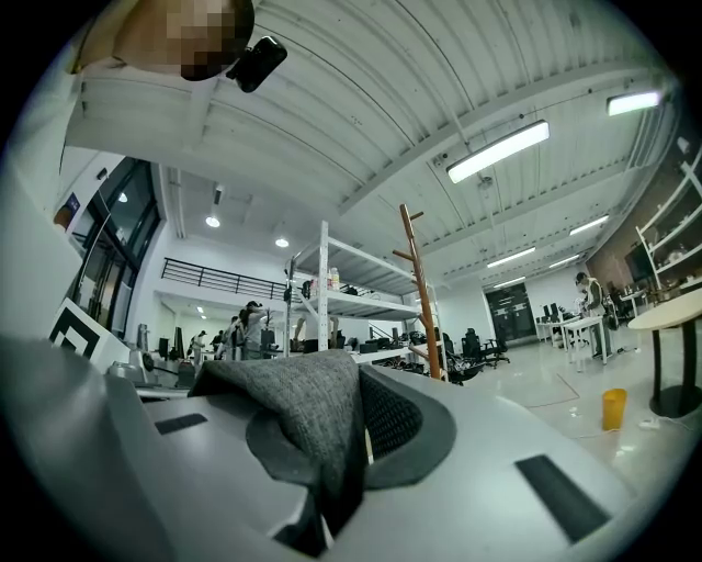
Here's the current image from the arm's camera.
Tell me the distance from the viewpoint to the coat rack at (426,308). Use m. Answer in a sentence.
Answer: The coat rack at (426,308) has a depth from the camera of 0.574 m.
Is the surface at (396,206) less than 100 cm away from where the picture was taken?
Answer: Nope.
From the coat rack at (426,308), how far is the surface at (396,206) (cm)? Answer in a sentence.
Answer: The straight-line distance between the coat rack at (426,308) and the surface at (396,206) is 209.6 cm.
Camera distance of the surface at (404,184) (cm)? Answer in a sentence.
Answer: From the lens, the surface at (404,184) is about 190.1 cm away.
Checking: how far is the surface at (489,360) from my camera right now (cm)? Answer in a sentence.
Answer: The surface at (489,360) appears at a camera distance of 369.4 cm.
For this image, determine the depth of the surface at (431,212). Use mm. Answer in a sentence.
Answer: The z-distance from the camera to the surface at (431,212) is 2355 mm.
